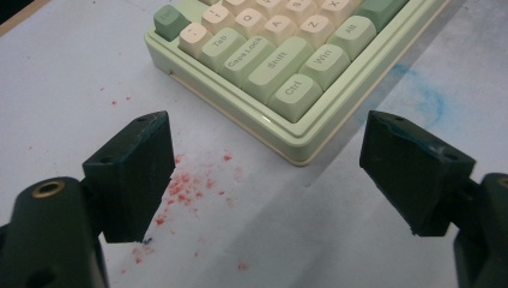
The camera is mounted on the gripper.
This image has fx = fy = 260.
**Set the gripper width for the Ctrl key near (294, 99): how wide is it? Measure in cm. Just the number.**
2.2

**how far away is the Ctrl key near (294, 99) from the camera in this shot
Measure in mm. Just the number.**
122

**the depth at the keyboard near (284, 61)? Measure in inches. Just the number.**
5.2

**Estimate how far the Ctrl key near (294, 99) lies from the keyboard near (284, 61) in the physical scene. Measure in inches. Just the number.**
0.9

